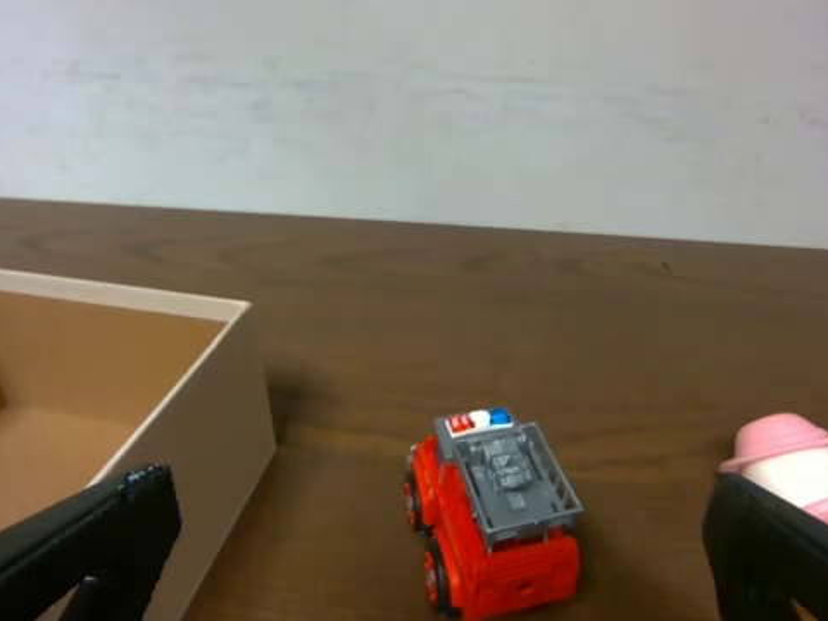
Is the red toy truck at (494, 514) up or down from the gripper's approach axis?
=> You'd move down.
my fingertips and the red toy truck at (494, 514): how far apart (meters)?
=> I'd put it at 0.133m.
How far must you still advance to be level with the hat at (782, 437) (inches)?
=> The hat at (782, 437) is 6.4in ahead.
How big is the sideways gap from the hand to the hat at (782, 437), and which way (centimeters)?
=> Close to 17.9cm to the right.
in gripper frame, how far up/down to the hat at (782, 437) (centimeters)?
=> Move 10.8cm down.
